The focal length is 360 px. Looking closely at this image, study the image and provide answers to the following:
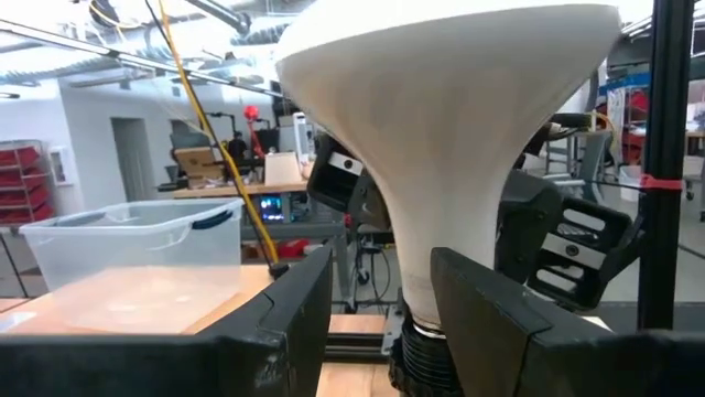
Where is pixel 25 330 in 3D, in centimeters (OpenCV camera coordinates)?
(-80.3, 31.2, 86.0)

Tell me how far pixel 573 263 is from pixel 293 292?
0.201 m

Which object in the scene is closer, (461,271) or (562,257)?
(461,271)

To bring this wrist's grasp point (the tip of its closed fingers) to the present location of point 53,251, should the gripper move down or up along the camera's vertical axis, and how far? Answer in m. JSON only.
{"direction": "down", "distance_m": 0.094}

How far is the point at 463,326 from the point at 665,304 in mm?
663

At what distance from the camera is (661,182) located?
501 millimetres

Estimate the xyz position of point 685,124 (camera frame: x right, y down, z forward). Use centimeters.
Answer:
(46.2, -10.9, 49.4)

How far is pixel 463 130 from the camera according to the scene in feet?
0.344

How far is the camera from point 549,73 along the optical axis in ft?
0.300

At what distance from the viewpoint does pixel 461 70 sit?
92mm

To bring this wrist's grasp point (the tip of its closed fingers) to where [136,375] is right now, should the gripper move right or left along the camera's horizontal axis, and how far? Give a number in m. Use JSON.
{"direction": "left", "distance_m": 0.032}

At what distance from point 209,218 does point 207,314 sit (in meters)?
0.247

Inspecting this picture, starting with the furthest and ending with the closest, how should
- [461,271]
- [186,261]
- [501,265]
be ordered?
[186,261]
[501,265]
[461,271]

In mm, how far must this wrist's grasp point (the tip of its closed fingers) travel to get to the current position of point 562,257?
155

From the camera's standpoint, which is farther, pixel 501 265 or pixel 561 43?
pixel 501 265

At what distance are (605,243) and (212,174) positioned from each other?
101.57 inches

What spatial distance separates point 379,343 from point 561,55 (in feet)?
2.341

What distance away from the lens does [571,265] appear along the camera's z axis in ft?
0.699

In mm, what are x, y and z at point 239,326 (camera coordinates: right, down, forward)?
(-19, 21, 60)

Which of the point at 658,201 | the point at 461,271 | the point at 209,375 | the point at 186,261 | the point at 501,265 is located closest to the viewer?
the point at 209,375

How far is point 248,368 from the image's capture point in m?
0.040

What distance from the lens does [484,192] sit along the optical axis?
120 millimetres

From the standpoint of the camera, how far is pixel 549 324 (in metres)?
0.062

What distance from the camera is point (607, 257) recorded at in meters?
0.205

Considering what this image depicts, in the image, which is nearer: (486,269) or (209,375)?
(209,375)

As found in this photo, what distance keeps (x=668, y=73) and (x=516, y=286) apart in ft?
1.958

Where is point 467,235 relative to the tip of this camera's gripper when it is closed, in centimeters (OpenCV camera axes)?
(3.0, -0.7, 1.7)
